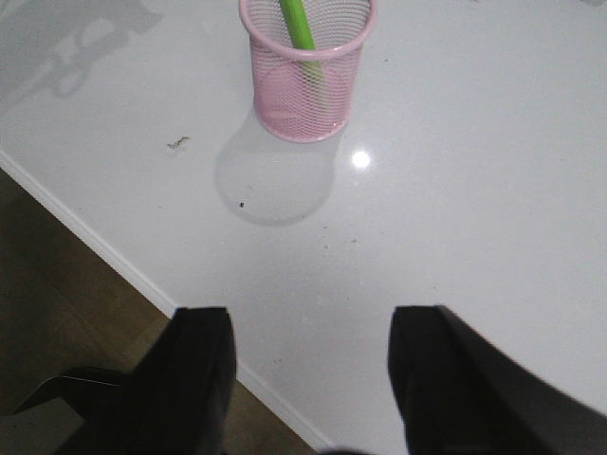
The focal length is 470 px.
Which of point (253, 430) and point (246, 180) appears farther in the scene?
point (253, 430)

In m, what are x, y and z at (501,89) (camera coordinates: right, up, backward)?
(0.175, 0.110, -0.409)

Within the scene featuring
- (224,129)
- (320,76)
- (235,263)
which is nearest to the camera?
(320,76)

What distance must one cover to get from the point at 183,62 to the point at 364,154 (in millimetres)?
177

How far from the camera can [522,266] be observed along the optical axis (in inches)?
13.38

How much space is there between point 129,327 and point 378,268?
0.831 m

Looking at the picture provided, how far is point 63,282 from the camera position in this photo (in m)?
1.054

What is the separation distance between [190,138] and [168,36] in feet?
0.364

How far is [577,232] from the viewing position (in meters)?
0.354

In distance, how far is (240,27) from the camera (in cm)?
42.6

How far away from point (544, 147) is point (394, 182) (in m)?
0.132

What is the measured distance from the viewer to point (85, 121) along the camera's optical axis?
14.78 inches

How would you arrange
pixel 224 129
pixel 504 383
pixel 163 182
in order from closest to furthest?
pixel 504 383 < pixel 163 182 < pixel 224 129

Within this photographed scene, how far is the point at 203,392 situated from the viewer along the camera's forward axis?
84mm

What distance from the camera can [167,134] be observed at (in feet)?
1.229

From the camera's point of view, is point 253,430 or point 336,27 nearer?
point 336,27

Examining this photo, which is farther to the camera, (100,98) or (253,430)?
(253,430)

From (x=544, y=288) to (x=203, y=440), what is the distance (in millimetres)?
317

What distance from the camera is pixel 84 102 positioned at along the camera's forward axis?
38.3cm

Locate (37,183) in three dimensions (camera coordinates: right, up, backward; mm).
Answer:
(-196, 25, -351)

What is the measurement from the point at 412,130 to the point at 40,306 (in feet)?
3.147

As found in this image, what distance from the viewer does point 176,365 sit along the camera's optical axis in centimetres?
9.1

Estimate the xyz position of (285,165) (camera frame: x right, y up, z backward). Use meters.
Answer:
(-0.012, 0.040, -0.368)
